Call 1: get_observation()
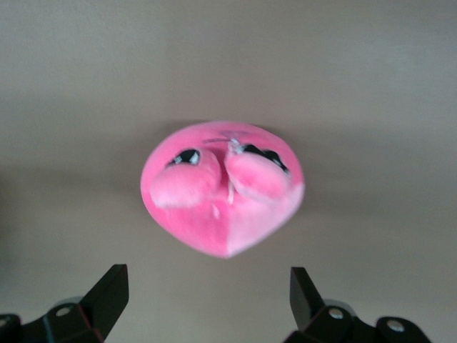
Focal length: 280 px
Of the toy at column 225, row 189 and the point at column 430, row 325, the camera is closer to the toy at column 225, row 189.
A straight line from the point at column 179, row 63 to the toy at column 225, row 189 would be 18.8 cm long.
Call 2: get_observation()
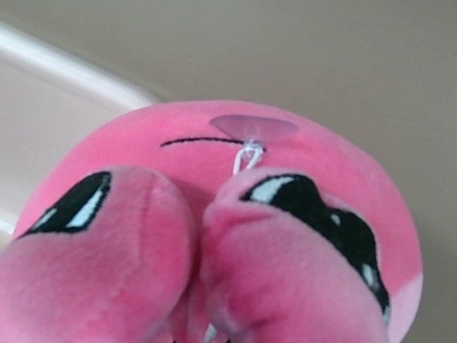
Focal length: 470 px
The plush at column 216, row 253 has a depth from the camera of 11.4 cm.
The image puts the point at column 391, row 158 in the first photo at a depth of 38.3 cm.
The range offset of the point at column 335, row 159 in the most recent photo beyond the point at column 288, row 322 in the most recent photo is 7.0 cm.
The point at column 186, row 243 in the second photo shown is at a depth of 11.8 cm.
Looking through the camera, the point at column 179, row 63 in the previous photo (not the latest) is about 33.9 cm away.
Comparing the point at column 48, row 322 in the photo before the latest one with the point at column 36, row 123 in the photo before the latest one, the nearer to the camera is the point at column 48, row 322 in the photo before the latest one.
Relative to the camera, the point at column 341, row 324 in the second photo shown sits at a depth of 9.8 cm.
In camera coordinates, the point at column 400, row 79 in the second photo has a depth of 42.0 cm.
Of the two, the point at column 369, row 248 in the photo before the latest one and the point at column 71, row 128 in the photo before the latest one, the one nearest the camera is the point at column 71, row 128 in the photo before the latest one.
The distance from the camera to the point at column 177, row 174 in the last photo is 15.2 cm.
